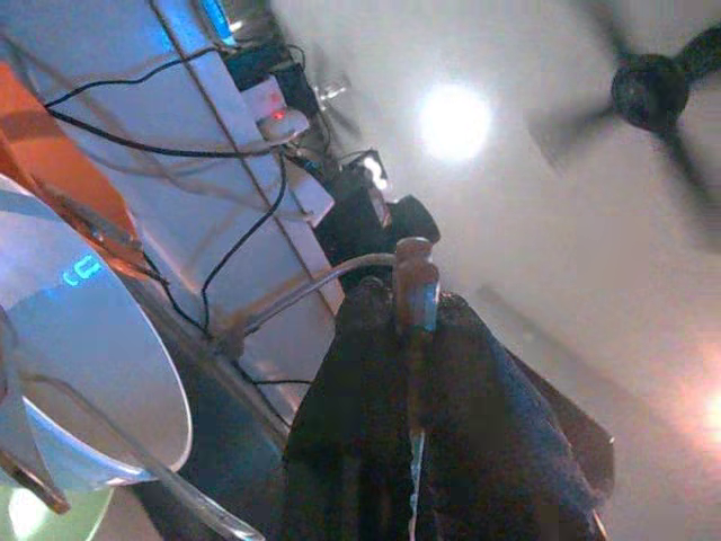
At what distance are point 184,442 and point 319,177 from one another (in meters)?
0.478

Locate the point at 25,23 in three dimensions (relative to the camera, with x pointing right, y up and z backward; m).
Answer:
(-0.316, 0.238, -0.423)

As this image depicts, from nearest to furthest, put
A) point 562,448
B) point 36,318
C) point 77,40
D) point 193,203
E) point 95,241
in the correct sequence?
point 562,448 < point 36,318 < point 95,241 < point 77,40 < point 193,203

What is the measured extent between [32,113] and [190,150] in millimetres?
174

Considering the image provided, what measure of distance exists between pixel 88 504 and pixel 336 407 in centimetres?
22.5

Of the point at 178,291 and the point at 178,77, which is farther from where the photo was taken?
the point at 178,291

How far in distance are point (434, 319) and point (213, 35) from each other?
0.515 meters

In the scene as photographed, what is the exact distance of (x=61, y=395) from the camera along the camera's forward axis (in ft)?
0.681

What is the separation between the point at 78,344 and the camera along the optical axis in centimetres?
24.2

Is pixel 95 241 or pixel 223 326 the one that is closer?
pixel 95 241

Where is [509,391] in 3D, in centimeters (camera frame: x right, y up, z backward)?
(2.1, -1.7, -6.4)

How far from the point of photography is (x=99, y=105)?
472mm

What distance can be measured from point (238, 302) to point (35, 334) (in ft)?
1.482

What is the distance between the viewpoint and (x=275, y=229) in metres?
0.641

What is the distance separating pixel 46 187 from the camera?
28.5 centimetres

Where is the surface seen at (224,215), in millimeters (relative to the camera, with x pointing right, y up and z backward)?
(-182, 78, -600)

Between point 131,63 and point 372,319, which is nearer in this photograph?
point 372,319

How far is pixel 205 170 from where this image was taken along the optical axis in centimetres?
55.9

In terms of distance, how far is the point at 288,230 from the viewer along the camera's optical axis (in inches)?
25.42

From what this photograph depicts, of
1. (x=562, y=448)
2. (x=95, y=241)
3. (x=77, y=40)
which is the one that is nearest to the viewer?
(x=562, y=448)

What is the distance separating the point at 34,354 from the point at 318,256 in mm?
485

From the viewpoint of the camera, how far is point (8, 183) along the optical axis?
20.2 centimetres

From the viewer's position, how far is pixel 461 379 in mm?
67
